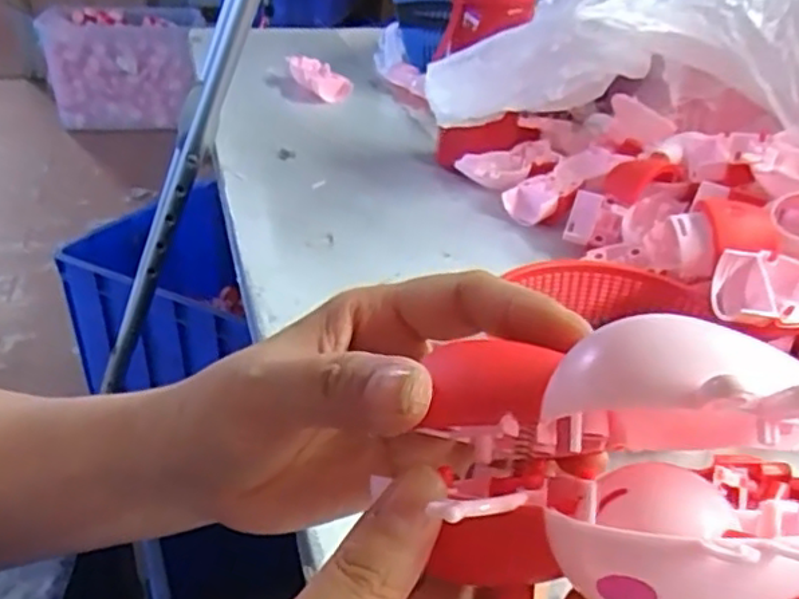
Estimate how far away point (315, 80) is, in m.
0.87
